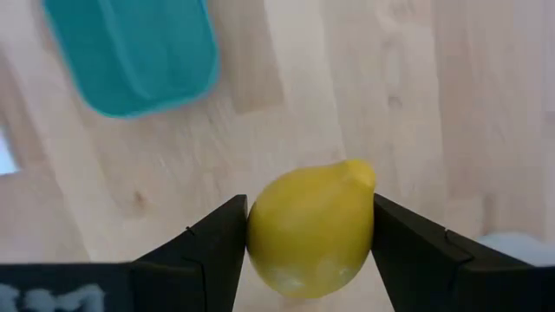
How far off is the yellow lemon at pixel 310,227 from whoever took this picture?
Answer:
around 0.090 metres
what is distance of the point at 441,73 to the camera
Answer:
around 0.260 metres
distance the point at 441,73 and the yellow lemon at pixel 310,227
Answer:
around 0.243 metres
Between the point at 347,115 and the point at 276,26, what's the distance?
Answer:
around 0.104 metres
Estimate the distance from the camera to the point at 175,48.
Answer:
around 0.250 metres
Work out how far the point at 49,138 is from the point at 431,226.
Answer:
around 0.328 metres
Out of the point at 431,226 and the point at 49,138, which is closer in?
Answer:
the point at 431,226
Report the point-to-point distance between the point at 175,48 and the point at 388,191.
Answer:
around 0.244 metres
